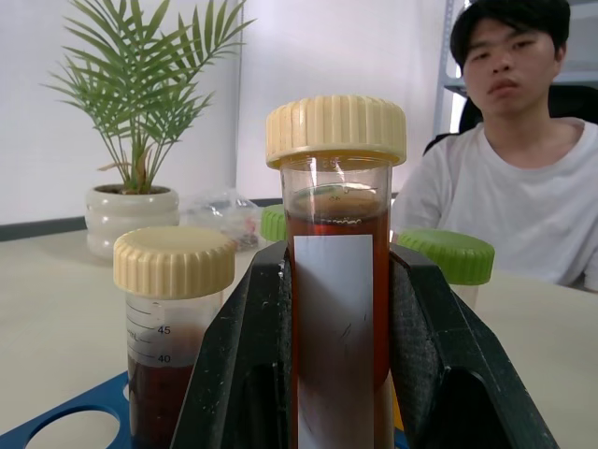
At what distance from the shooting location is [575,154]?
0.68 meters

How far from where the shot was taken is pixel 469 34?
0.69 m

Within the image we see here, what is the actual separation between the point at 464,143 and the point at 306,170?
0.84 metres

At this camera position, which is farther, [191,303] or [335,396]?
[191,303]

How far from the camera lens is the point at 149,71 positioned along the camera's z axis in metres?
0.36

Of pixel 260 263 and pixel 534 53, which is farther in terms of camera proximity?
pixel 534 53

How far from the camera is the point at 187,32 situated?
40.3 centimetres

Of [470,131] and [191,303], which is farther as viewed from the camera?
[470,131]

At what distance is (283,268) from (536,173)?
31.43 inches

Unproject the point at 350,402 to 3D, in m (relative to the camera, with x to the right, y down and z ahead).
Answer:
(0.011, 0.038, 0.079)

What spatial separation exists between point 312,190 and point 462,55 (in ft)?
2.61

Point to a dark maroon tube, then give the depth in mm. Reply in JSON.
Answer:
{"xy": [338, 281], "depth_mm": 77}

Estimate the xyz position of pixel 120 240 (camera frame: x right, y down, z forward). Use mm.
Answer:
(-52, 4, 106)

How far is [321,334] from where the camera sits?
7.8 cm

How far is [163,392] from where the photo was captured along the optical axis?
11.0 cm

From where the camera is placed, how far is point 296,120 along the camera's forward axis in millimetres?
75

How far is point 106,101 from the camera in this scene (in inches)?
14.11

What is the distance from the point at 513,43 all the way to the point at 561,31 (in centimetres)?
8.6
